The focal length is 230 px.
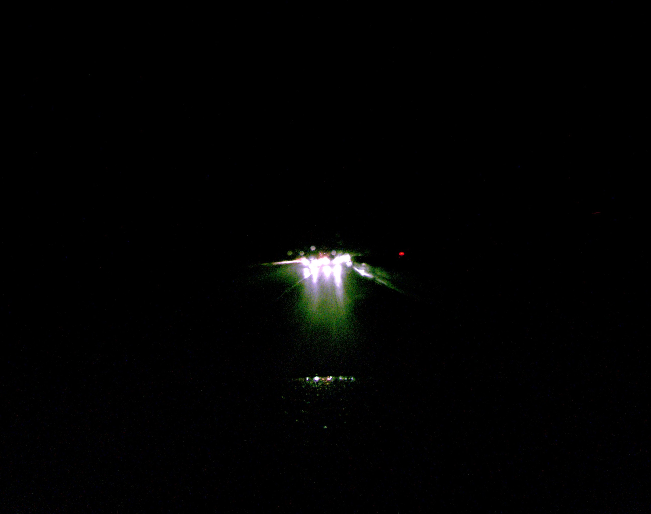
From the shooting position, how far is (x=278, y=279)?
1741cm

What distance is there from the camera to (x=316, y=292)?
11026 mm

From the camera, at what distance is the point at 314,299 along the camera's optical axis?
29.8ft

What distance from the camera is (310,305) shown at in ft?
26.4

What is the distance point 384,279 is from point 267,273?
1551 centimetres

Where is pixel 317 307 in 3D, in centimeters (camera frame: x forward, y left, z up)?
(751, 30, -159)

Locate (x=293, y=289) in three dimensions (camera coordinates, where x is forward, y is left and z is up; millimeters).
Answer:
(12175, 1750, -1582)

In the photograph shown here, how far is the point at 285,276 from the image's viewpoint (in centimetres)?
2030

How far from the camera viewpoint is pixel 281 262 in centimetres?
5421

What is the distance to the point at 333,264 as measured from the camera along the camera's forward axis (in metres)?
43.6

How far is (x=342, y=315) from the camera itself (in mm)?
1063

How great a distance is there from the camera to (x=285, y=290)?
11854 millimetres

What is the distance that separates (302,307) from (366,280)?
26.2 feet

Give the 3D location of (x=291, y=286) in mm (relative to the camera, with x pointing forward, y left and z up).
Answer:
(13413, 2045, -1563)
